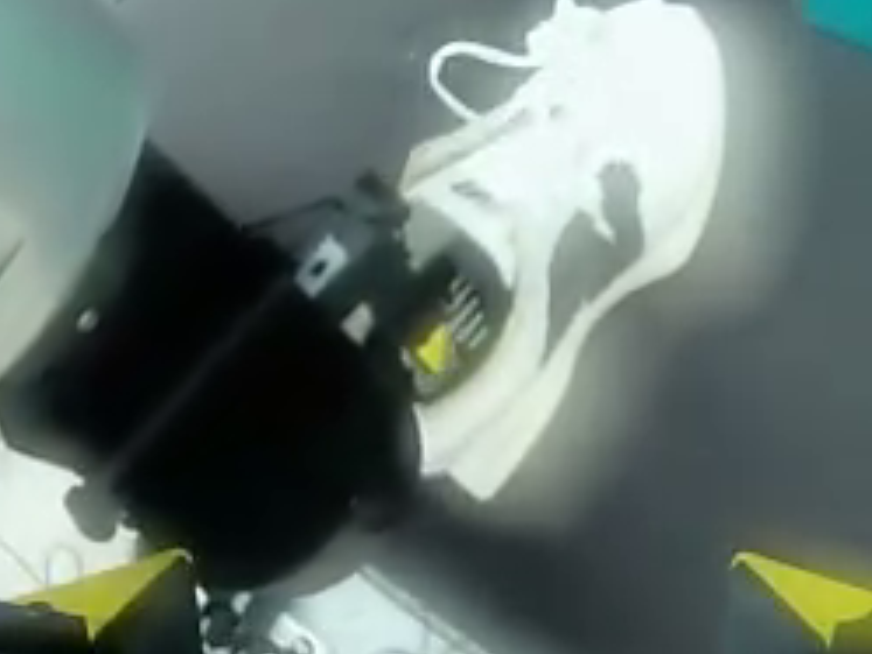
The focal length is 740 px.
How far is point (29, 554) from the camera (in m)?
1.372
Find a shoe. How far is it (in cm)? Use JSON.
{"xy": [583, 208], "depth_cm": 29.1}
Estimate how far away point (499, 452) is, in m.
0.341
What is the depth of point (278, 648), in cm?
99.6
